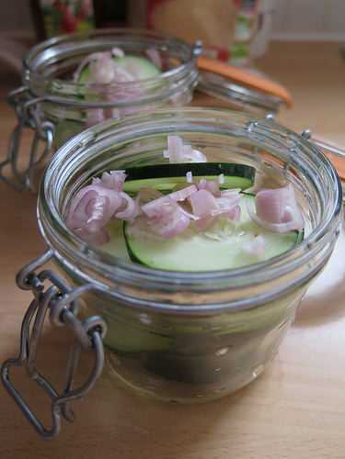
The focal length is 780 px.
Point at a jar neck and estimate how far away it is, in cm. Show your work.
Position in the image: (106, 39)
Endpoints: (25, 71), (194, 67)
Apparent size = sqrt((194 - 25)**2 + (71 - 67)**2) = 169 px
True size ~ 8.3 cm
Depth = focal length * true size / apparent size = 780 * 8.3 / 169 = 38.3 cm
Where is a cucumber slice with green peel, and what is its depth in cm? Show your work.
Position in the image: (207, 244)
Endpoints: (128, 251), (299, 239)
Apparent size = sqrt((299 - 128)**2 + (251 - 239)**2) = 171 px
True size ~ 5.8 cm
Depth = focal length * true size / apparent size = 780 * 5.8 / 171 = 26.5 cm
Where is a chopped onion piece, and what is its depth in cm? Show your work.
Position in the image: (182, 151)
Endpoints: (167, 146), (206, 161)
Apparent size = sqrt((206 - 167)**2 + (161 - 146)**2) = 42 px
True size ~ 1.6 cm
Depth = focal length * true size / apparent size = 780 * 1.6 / 42 = 29.7 cm
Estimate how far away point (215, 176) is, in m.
0.291
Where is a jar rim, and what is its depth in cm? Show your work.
Position in the image: (113, 39)
Endpoints: (25, 72), (200, 51)
Apparent size = sqrt((200 - 25)**2 + (72 - 51)**2) = 176 px
True size ~ 8.7 cm
Depth = focal length * true size / apparent size = 780 * 8.7 / 176 = 38.6 cm
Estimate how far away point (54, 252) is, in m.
0.257
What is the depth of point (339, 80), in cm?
47.7
